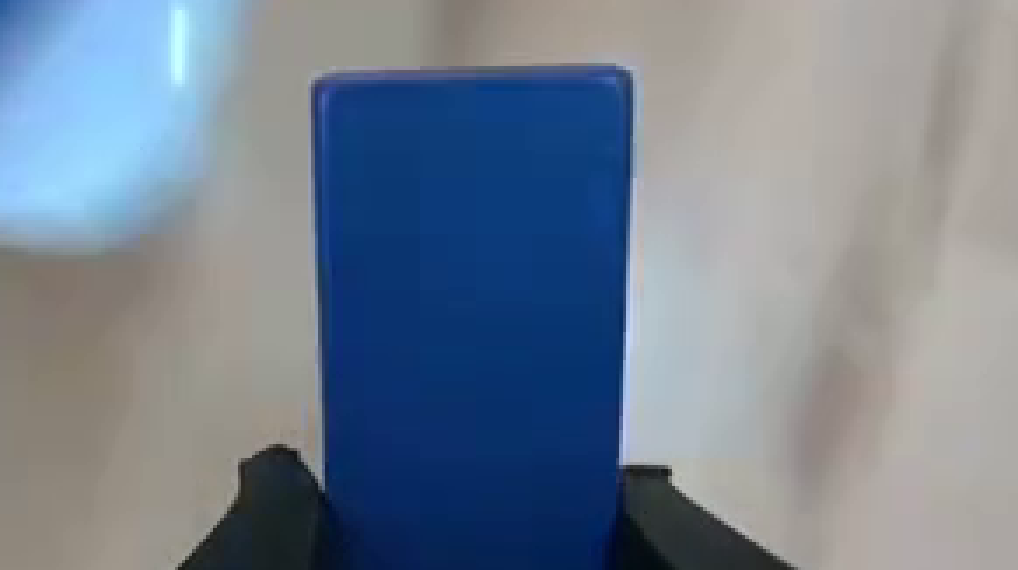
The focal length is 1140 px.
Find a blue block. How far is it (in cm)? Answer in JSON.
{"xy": [470, 159], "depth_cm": 8.5}
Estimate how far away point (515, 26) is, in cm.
26.7
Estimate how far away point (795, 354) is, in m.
0.273
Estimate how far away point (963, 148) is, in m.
0.277
